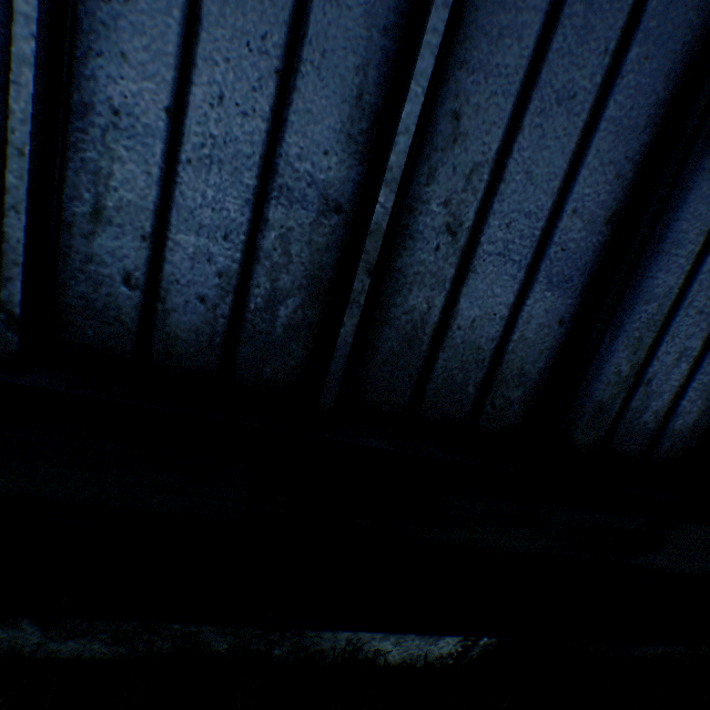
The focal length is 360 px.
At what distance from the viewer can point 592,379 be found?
2.28m

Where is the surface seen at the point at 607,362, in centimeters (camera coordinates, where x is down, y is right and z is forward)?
(5, 160, 226)

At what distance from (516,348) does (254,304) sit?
1.52m

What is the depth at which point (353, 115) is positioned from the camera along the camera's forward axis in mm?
1625

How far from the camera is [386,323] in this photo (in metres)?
1.94

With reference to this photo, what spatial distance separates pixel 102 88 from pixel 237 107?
53 cm

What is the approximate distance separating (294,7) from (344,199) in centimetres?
76

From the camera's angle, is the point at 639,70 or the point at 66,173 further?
the point at 639,70

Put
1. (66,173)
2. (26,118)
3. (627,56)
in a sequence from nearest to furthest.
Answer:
(26,118), (66,173), (627,56)

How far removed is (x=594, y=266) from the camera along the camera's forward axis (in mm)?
2045

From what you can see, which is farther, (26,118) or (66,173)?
(66,173)

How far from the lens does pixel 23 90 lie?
1.32m

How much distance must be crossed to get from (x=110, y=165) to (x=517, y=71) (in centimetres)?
191

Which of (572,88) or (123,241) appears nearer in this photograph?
(123,241)

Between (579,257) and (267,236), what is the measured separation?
5.65 feet

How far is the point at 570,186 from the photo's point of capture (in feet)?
6.19

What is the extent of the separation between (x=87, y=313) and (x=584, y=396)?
286 cm

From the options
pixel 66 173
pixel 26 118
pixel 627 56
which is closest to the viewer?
pixel 26 118

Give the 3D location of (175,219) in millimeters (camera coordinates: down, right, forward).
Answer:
(-623, -822, 1628)

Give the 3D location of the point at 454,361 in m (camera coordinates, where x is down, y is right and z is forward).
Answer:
(0.04, 0.58, 2.07)

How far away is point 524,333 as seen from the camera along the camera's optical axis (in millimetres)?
2098

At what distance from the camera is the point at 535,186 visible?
1856 millimetres

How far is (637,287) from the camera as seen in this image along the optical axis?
2133 mm
